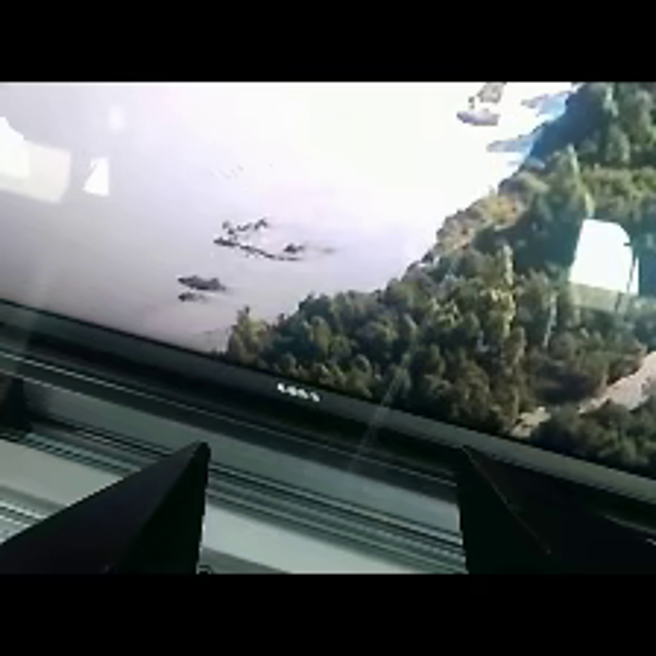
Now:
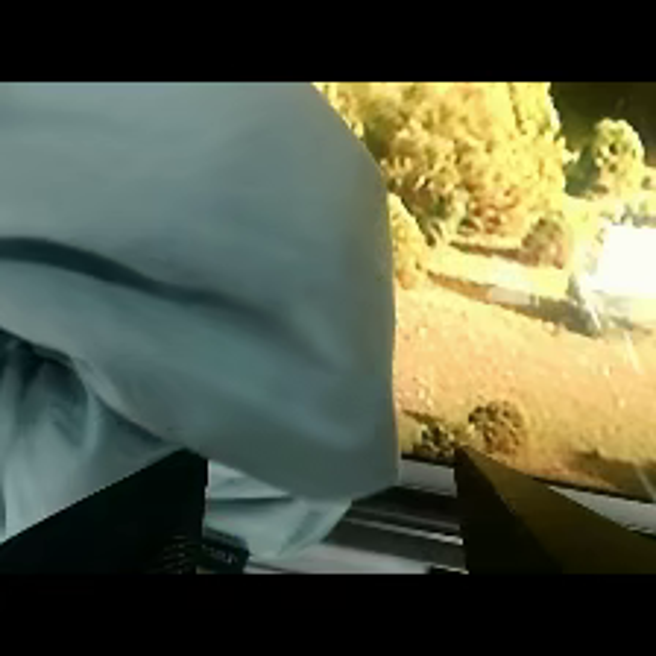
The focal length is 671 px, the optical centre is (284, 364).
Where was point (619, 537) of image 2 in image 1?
on the gripper
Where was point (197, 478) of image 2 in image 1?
on the gripper
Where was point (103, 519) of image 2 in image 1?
on the gripper
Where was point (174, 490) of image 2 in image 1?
on the gripper
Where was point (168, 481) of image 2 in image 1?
on the gripper
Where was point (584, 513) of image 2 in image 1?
on the gripper
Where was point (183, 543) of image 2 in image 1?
on the gripper
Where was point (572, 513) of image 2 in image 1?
on the gripper
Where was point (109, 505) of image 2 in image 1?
on the gripper
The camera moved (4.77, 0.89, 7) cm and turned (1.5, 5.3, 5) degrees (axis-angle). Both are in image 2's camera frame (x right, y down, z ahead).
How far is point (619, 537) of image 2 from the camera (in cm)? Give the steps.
Same point in image 1: it moves with the camera, so can't triangulate
Depth by eye ≈ 11.3 cm
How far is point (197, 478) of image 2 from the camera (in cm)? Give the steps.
Same point in image 1: it moves with the camera, so can't triangulate
Depth by eye ≈ 15.7 cm
